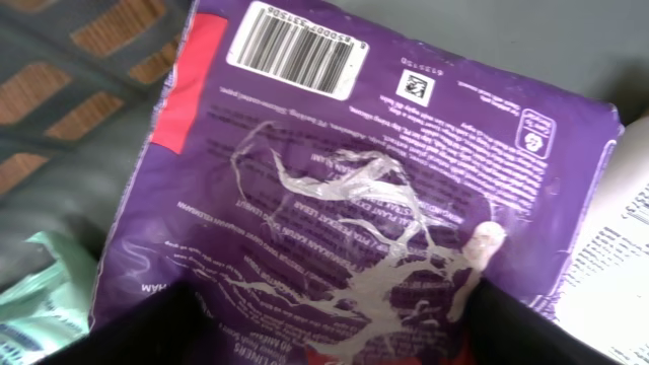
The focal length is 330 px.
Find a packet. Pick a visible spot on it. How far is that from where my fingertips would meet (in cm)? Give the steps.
Where the fingertips would meet: at (322, 300), depth ≈ 9.5 cm
Packet: at (320, 168), depth ≈ 7.7 cm
Forward = object depth − fingertip depth = 7.7 − 9.5 = -1.8 cm
Right of the fingertips ≈ 0.0 cm
Down from the fingertips ≈ -3.7 cm
Total distance = √(forward² + right² + down²) = √((-1.8)² + 0.0² + (-3.7)²) = 4.1 cm
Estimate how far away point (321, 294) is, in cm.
7.8
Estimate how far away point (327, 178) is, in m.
0.077
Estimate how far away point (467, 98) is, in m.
0.080
